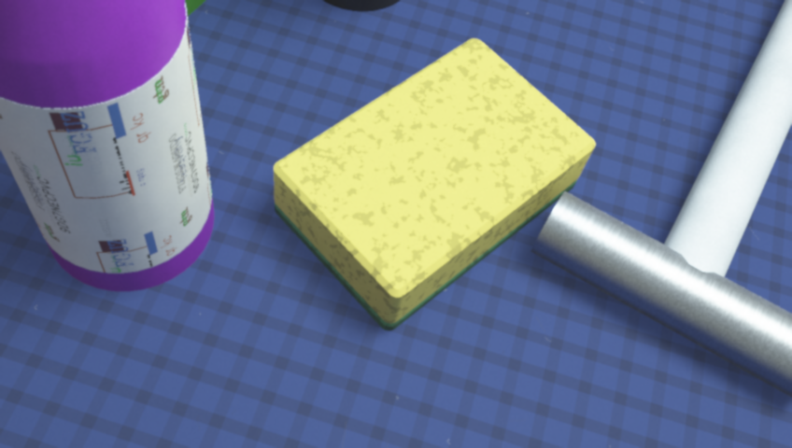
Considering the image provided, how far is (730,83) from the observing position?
0.40m

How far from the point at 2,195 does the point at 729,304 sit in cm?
27.1

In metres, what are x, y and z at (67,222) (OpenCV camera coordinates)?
(-0.103, 0.000, 0.273)

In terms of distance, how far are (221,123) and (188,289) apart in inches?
3.00

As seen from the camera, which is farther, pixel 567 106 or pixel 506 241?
pixel 567 106

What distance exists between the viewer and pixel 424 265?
0.971 ft

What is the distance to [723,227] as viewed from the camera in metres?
0.33

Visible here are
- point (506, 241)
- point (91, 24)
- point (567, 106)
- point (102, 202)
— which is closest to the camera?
point (91, 24)

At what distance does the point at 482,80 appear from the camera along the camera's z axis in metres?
0.34

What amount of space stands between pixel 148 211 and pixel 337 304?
80 millimetres

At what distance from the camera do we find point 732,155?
34.5 cm

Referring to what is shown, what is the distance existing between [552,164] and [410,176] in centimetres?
5.4

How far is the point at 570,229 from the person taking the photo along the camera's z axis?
1.043 feet

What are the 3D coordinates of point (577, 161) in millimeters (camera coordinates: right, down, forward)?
(69, -24, 328)

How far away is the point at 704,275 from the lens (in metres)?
0.31

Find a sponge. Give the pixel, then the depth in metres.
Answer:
(429, 180), 0.314 metres

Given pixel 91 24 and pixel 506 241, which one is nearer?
pixel 91 24

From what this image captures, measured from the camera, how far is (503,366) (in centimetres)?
31.4
